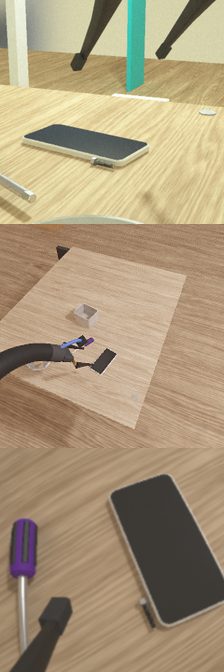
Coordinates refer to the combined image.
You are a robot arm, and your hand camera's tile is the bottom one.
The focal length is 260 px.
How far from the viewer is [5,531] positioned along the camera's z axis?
0.268 m

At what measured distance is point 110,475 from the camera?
26.8cm

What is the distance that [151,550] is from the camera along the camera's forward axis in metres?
0.225

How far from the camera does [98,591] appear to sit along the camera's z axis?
230mm

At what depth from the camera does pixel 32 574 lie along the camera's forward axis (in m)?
0.231

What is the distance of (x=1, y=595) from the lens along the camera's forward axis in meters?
0.245

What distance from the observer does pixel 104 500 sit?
0.259 metres

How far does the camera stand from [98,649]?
0.702 feet

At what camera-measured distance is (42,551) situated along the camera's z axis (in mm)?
252
